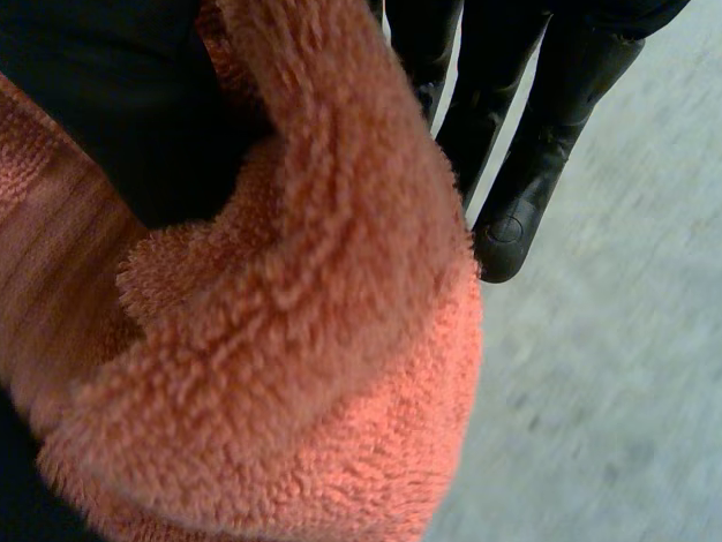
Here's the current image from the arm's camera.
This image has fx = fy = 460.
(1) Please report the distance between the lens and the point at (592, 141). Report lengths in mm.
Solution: 451 mm
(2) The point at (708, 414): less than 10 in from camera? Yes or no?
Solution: no
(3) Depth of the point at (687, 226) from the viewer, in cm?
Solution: 42.0 cm
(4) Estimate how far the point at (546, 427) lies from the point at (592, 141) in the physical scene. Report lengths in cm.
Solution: 28.2 cm
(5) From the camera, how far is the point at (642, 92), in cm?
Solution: 44.7 cm
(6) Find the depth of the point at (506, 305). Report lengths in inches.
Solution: 17.5 in
